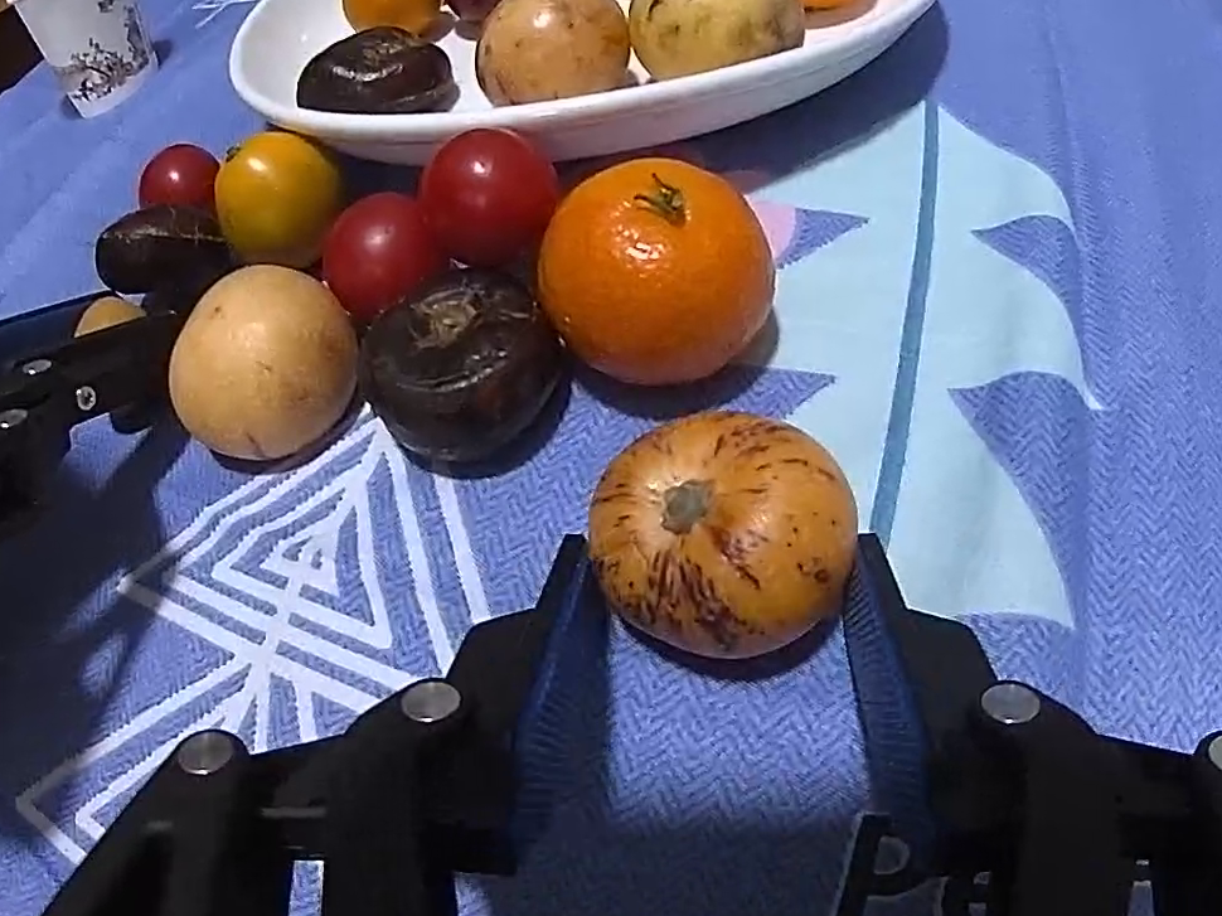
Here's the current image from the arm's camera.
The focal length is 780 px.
Image-space vertical direction needed to move the mandarin onto the streaked orange fruit located at (723, 532): up or down? Answer in JSON.
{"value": "down"}
Would the mandarin be too wide to fit between fingers spread 30 mm apart? Answer in JSON.
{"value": true}
